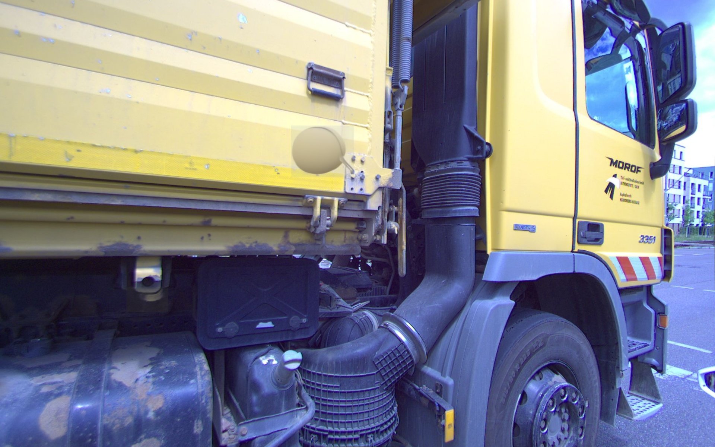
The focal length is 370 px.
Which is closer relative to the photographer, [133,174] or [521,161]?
[133,174]

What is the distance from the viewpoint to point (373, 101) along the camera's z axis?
1223mm

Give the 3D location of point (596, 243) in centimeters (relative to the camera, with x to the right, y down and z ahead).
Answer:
(129, 9, 200)

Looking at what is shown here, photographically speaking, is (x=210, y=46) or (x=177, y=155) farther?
(x=177, y=155)

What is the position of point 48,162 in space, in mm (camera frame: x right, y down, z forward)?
(-866, -168, 1018)

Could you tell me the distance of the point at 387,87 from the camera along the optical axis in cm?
114

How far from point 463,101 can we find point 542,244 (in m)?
0.69

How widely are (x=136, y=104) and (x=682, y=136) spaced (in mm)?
2781

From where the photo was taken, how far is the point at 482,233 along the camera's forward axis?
5.45ft

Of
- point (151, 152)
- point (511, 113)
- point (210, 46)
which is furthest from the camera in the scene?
point (511, 113)

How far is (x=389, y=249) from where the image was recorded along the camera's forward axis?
7.81 feet

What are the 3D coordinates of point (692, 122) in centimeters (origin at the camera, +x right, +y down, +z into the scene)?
(187, -56, 206)

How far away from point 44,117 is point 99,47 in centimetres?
26

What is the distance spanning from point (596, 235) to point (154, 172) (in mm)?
2068

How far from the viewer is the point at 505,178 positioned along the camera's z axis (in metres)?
1.47

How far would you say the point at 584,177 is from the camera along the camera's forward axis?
191 cm

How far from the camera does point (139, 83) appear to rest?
1.17 meters

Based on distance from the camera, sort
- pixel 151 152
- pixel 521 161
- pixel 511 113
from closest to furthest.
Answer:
pixel 151 152 → pixel 511 113 → pixel 521 161

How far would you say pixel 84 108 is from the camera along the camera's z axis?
3.50 ft

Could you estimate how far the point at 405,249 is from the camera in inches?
81.5

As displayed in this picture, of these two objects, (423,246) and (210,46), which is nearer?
(210,46)

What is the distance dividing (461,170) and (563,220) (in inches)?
23.4

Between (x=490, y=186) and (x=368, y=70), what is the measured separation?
806 millimetres
